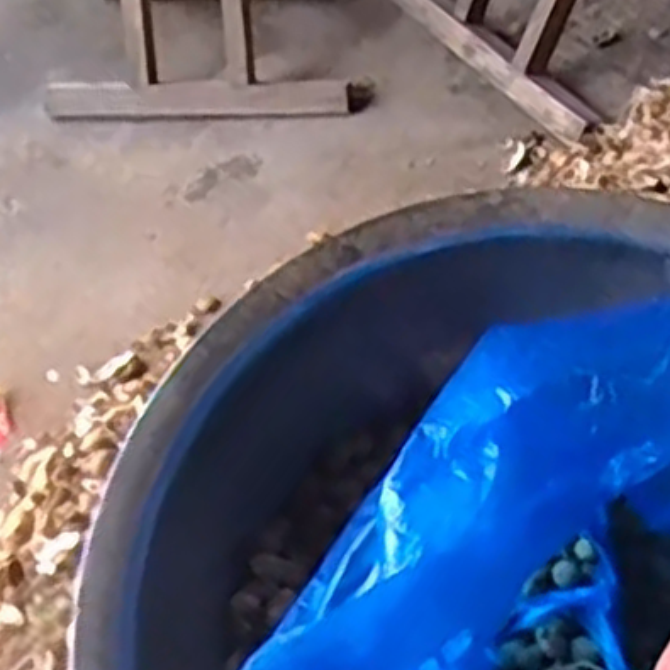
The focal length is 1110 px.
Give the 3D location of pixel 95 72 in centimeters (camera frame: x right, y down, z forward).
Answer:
(-25.1, -27.8, 118.2)

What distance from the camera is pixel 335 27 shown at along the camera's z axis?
1.174 metres

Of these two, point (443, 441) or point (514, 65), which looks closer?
point (443, 441)

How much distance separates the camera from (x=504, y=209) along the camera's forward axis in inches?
25.07

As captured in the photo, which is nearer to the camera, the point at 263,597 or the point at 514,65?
the point at 263,597

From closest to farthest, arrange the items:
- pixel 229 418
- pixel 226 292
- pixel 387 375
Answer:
1. pixel 229 418
2. pixel 387 375
3. pixel 226 292

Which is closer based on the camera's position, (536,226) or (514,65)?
(536,226)

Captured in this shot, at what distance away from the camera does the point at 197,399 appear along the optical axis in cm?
61.1

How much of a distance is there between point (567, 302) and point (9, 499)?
47.6 cm

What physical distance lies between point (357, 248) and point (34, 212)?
0.544m

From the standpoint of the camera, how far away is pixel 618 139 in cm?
95.1

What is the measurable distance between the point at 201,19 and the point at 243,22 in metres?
0.129

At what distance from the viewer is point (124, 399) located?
908 millimetres

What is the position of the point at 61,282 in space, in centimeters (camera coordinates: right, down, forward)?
(-24.4, -4.9, 102.8)

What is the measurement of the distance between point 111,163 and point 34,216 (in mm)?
87

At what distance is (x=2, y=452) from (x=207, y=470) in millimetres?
371

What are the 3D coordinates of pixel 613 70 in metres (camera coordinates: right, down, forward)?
(0.271, -0.258, 1.049)

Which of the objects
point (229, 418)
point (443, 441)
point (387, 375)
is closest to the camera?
point (443, 441)

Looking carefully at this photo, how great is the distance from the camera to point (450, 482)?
45.8 cm

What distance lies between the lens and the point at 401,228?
637 millimetres

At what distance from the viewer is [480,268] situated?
0.658m

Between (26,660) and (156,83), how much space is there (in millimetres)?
583

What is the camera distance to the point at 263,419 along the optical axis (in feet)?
2.102
